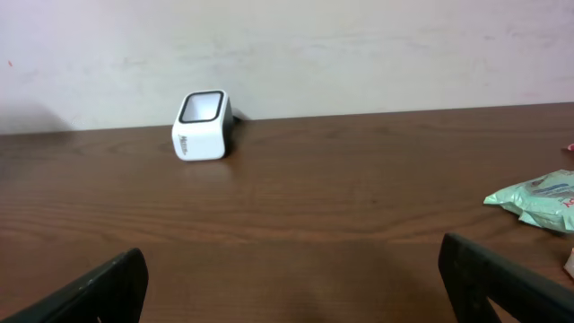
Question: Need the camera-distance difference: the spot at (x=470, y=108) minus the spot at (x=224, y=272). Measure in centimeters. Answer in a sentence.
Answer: It's 26.4 centimeters deeper.

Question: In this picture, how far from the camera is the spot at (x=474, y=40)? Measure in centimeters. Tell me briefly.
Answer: 49.8 centimeters or so.

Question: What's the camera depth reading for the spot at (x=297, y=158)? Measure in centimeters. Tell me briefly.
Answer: Approximately 47.1 centimeters.

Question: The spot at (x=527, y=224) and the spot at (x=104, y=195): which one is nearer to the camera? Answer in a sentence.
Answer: The nearer one is the spot at (x=527, y=224).

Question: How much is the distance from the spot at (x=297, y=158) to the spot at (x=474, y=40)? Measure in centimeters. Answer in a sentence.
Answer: It's about 37.1 centimeters.

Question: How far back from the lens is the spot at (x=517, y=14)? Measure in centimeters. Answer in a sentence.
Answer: It's 47.3 centimeters away.

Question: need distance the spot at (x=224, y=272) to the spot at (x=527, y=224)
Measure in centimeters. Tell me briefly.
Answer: Straight line: 32.0 centimeters.

